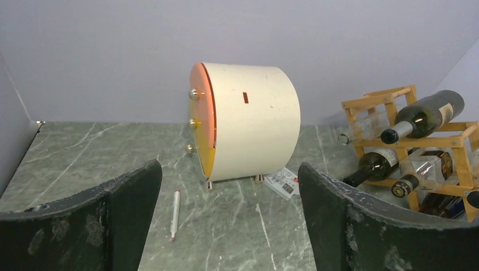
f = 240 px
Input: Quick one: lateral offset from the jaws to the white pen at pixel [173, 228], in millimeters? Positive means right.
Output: -121
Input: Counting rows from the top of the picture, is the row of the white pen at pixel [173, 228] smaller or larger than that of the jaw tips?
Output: larger
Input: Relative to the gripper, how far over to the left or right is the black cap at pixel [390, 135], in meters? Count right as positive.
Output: 0.286
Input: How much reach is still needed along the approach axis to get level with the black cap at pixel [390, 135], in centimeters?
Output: 20.8
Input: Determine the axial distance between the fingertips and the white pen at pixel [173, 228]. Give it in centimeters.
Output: 7.7
